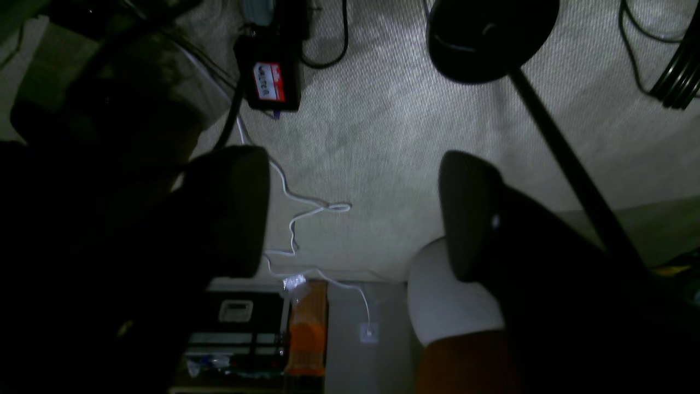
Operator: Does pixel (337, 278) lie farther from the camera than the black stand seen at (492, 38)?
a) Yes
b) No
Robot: a
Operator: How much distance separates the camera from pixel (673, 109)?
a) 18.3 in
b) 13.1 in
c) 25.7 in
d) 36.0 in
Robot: c
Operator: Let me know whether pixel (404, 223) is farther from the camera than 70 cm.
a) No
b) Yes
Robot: b
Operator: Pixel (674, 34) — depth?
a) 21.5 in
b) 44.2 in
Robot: a
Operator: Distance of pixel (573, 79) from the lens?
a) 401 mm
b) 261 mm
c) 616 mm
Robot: c
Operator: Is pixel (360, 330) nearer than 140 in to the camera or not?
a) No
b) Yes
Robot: b
